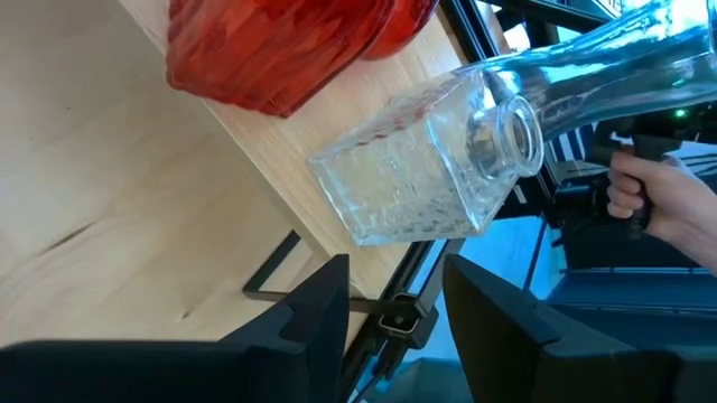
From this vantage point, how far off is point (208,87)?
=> 0.133 m
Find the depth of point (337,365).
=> 0.085 m
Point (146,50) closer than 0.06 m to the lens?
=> no
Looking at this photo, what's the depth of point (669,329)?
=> 2.014 m
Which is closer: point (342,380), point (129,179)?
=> point (129,179)
